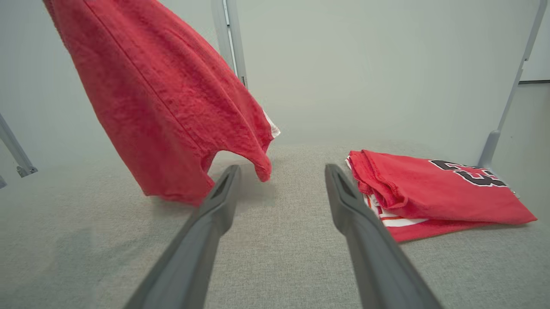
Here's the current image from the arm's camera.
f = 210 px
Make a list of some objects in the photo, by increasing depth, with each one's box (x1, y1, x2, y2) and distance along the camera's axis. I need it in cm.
- red cloth: [44, 0, 273, 206]; 22.6 cm
- red cloth: [348, 150, 537, 242]; 25.8 cm

